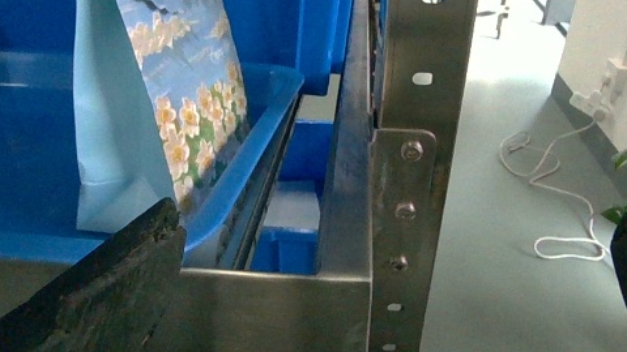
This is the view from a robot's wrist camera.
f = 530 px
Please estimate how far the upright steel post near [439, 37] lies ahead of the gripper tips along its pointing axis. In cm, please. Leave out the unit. 17.7
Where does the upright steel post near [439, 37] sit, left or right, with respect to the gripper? right
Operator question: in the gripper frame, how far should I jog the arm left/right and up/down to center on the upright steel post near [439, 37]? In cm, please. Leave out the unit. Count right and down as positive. 3.3, 3.8
